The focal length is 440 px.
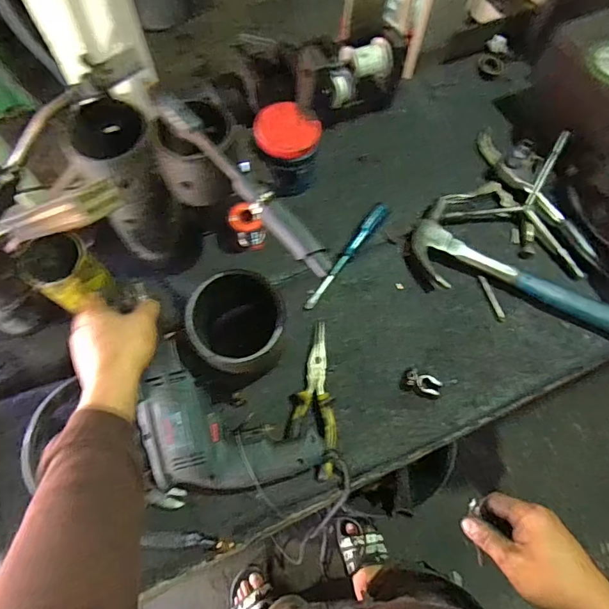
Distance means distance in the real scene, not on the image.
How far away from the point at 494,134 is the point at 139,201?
0.573 meters

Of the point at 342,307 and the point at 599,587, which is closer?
the point at 599,587

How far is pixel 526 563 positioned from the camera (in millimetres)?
418

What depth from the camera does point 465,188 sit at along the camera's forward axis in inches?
26.83

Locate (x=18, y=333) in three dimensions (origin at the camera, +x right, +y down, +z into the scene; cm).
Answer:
(-37.4, 3.8, 57.4)

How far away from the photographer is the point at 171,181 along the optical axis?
47.6cm

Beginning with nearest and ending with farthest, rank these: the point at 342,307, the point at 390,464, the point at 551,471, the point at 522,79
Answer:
the point at 390,464 → the point at 342,307 → the point at 522,79 → the point at 551,471

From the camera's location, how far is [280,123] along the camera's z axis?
1.951 feet

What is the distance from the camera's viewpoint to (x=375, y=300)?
0.637 m

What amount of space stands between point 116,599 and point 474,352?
0.488 meters

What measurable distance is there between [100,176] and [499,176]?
55.9 centimetres

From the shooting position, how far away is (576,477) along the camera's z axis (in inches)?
48.19

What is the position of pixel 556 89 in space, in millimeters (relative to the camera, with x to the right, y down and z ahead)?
(378, -323, 657)

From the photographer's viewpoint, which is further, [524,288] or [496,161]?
[496,161]

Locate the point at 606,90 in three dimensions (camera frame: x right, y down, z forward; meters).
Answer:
(0.407, -0.288, 0.589)

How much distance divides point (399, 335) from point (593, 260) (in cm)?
29.4

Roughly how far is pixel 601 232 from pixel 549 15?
1.190ft

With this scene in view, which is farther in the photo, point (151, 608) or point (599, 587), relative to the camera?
point (151, 608)

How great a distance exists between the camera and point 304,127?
59.8 centimetres

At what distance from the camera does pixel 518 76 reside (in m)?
0.739

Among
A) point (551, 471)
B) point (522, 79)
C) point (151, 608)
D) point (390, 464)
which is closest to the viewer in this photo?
point (390, 464)

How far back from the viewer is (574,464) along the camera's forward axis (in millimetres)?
1228

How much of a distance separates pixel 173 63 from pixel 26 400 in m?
1.648
